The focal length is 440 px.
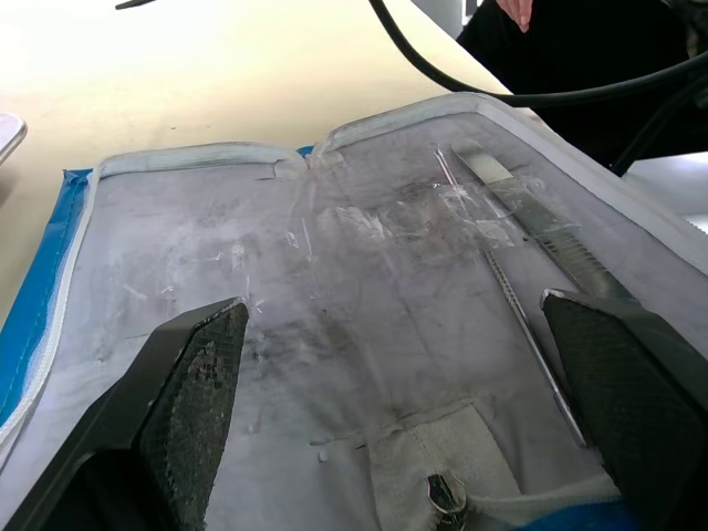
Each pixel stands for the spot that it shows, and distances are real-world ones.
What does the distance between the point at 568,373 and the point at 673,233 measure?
0.183ft

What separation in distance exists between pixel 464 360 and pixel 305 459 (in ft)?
0.132

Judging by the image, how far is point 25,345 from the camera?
0.370 feet

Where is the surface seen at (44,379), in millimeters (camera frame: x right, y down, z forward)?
(-75, 27, 103)

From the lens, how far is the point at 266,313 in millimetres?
113

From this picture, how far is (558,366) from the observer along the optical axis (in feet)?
0.308

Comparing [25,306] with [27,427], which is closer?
[27,427]

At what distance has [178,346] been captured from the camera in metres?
0.070

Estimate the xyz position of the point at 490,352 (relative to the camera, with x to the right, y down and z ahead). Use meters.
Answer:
(0.031, 0.020, 0.099)

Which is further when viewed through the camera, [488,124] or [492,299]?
[488,124]

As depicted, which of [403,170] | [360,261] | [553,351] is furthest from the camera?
[403,170]

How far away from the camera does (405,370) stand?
97 millimetres

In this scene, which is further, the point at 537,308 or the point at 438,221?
the point at 438,221

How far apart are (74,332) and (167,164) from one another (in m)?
0.085

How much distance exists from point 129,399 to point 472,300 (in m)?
0.078

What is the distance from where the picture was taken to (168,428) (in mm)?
61

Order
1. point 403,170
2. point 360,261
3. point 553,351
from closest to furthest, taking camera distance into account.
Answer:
1. point 553,351
2. point 360,261
3. point 403,170

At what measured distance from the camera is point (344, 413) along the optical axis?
92mm

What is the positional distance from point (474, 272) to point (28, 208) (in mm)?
182

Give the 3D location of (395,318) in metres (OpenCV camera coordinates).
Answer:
(0.010, 0.013, 0.108)

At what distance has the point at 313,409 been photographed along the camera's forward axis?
9.3 cm

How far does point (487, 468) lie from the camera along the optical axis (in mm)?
81
